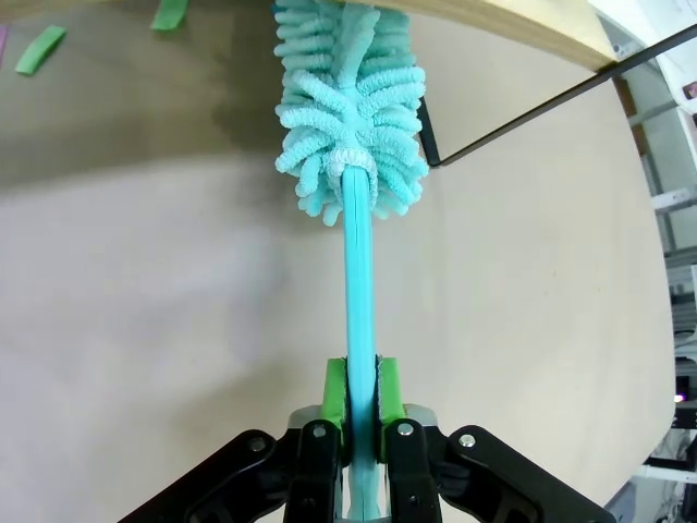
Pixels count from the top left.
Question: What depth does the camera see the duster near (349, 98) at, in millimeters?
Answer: It's roughly 136 mm from the lens.

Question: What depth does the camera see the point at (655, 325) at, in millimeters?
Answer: It's roughly 424 mm from the lens.

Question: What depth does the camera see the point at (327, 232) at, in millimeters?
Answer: It's roughly 241 mm from the lens.

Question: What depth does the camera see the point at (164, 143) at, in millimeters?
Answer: It's roughly 205 mm from the lens.

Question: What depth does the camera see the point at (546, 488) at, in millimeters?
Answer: It's roughly 78 mm from the lens.

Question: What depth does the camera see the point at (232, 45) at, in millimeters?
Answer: It's roughly 230 mm from the lens.

